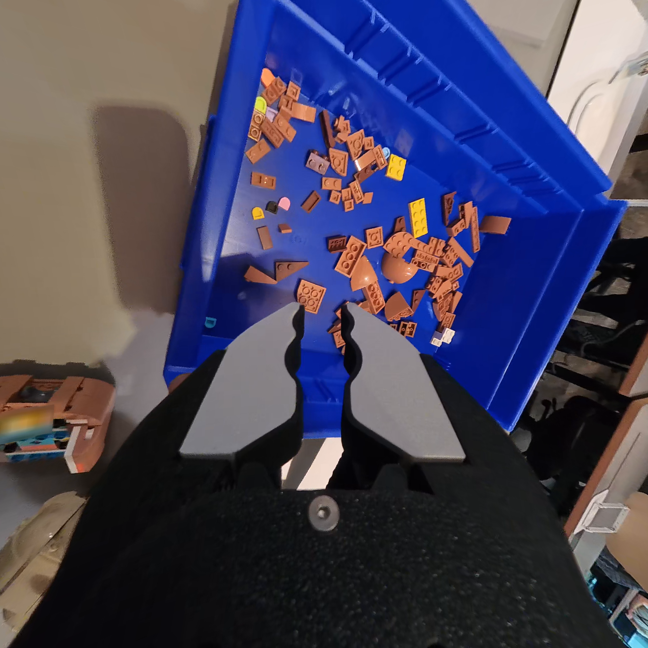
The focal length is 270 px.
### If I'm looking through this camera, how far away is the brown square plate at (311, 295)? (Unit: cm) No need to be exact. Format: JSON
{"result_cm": 23}

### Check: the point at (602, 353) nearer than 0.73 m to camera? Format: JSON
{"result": false}

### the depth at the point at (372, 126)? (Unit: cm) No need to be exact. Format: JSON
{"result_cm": 20}

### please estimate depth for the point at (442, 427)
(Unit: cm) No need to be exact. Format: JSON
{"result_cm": 7}

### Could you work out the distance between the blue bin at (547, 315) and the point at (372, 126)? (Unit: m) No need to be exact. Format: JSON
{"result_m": 0.22}

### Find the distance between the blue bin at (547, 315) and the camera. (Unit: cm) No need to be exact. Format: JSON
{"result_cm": 24}

